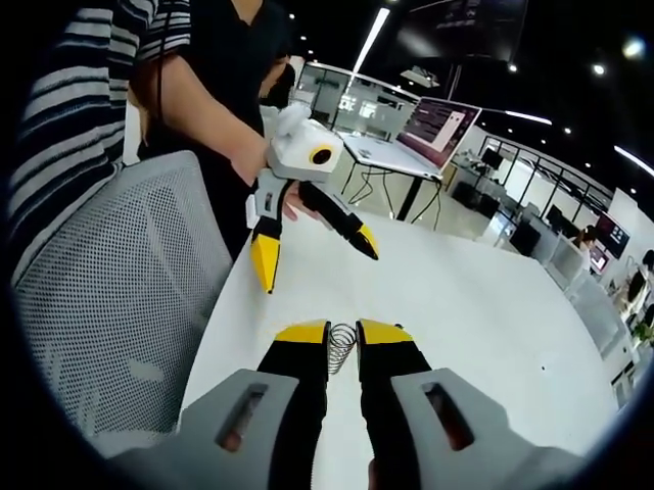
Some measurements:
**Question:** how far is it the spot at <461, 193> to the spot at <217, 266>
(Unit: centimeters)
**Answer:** The spot at <217, 266> lies at a distance from the spot at <461, 193> of about 496.7 cm.

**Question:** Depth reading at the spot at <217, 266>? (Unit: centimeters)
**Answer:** Seen from the camera, the spot at <217, 266> lies at a depth of 26.6 cm.

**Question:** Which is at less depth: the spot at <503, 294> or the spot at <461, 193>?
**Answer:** For the spot at <503, 294> versus the spot at <461, 193>, closer to the camera is the spot at <503, 294>.

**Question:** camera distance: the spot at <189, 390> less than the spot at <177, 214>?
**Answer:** Yes.

